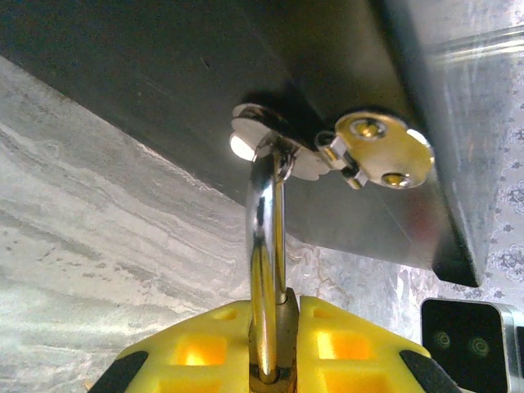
Prompt: Based on the wrist camera, what up or down move of the end effector aligns it with the shackle located at <264, 237>?
Response: up 4.1 centimeters

Prompt: Can you tell how far the shackle located at <264, 237> is from the camera?
Response: 5.5 centimeters

